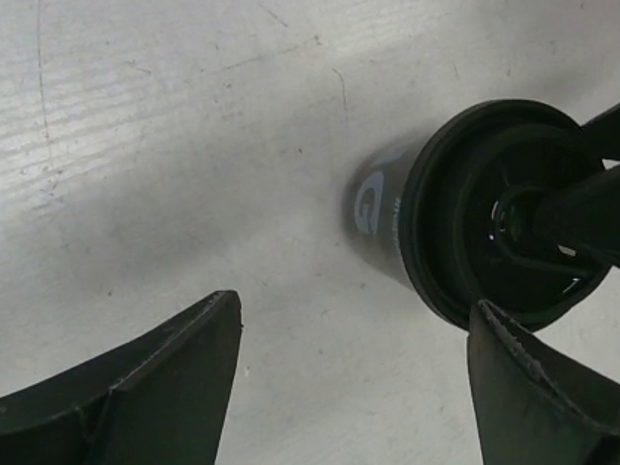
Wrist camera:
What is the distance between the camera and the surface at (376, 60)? 29.3 cm.
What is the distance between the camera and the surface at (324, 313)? 29.2 cm.
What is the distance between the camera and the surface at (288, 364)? 28.7 cm.
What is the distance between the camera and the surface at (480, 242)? 19.3 cm.
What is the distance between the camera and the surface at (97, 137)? 25.1 cm.
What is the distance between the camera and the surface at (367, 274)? 29.9 cm.
